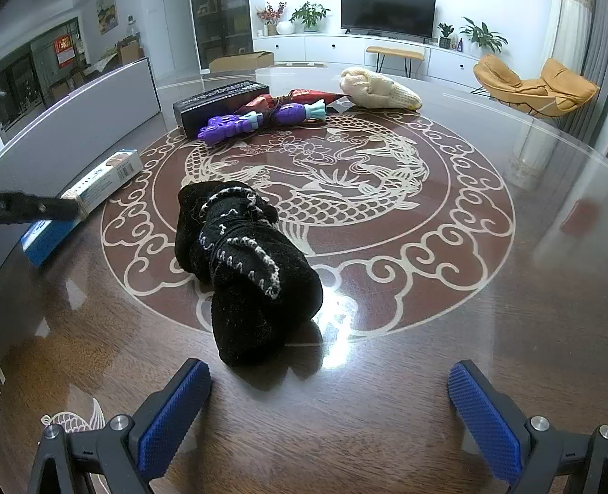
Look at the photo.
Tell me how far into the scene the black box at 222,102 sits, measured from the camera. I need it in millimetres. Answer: 272 millimetres
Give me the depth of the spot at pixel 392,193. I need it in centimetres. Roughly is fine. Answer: 19 centimetres
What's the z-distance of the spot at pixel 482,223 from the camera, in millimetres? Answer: 166 millimetres
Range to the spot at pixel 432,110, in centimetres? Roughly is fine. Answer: 32 centimetres
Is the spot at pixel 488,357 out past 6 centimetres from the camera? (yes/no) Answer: yes
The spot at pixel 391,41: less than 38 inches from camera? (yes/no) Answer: no
